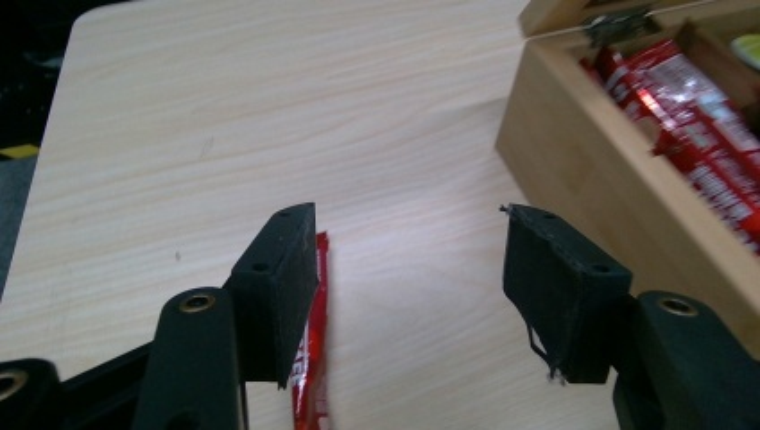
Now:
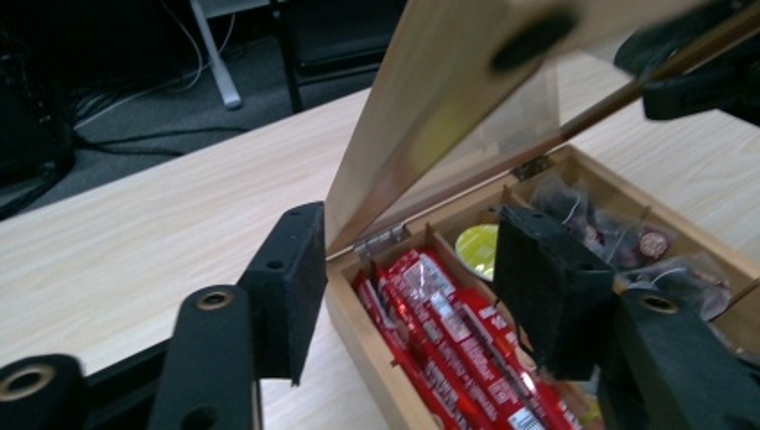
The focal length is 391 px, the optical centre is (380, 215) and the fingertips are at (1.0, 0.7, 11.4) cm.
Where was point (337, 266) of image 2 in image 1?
[558, 43]
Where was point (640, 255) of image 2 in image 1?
out of view
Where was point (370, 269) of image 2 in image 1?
[596, 59]
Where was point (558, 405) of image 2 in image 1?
out of view
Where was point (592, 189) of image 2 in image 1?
out of view
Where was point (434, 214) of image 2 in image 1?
[699, 9]
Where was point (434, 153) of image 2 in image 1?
out of view
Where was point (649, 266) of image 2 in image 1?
out of view
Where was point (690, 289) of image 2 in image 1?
out of view
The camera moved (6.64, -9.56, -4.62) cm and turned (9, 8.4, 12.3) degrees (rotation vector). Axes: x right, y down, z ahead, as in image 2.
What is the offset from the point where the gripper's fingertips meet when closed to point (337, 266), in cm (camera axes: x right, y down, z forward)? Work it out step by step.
Match in image 1: (558, 43)
Lens distortion: small
Corrected for the turn = (558, 43) rotated by (-9, -8.4, -12.3) degrees = (455, 94)
Parallax in y = 94 − 266 = -172 px
Pixels from centre = 94 − 215 = -121 px
Depth = (focal length × move down − pixels from centre × move ahead) / parallax = (391 × (-9.56) − (-121) × (-4.62)) / (-172) = (-3737.96 − 559.02) / (-172) = -4296.98 / (-172) = 25.0 cm
Right of the camera = (x − centre x) × depth / focal length = (337 − 380) × 25.0 / 391 = -2.7 cm
Down from the camera = (y − centre y) × depth / focal length = (266 − 215) × 25.0 / 391 = 3.3 cm
From the fingertips = (right, down, depth) − fingertips = (-2.7, 3.3, 25.0) − (1.0, 0.7, 11.4) = (-3.7, 2.6, 13.6) cm
Between the fingers? no
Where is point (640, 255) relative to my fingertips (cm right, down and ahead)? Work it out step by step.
Match in image 1: out of view, so can't triangulate
Depth ≈ 26.0 cm
Right of the camera ≈ 17.5 cm
Down from the camera ≈ 2.7 cm
From the fingertips = (right, down, depth) − fingertips = (17.5, 2.7, 26.0) − (1.0, 0.7, 11.4) = (16.5, 2.0, 14.6) cm
Between the fingers? no
